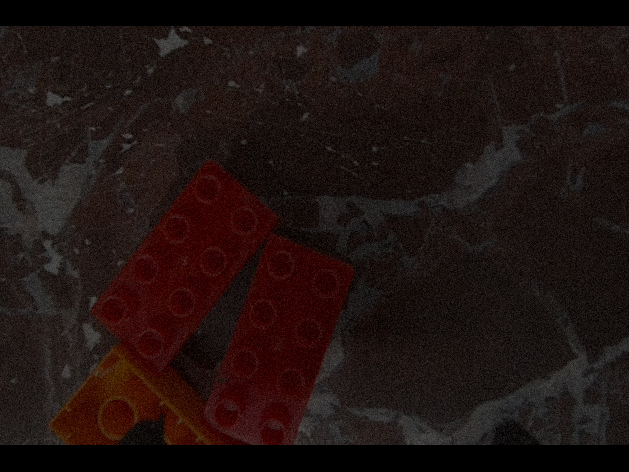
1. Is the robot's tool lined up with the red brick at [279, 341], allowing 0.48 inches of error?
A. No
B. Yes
A
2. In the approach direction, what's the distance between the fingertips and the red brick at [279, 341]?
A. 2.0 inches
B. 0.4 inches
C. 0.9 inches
A
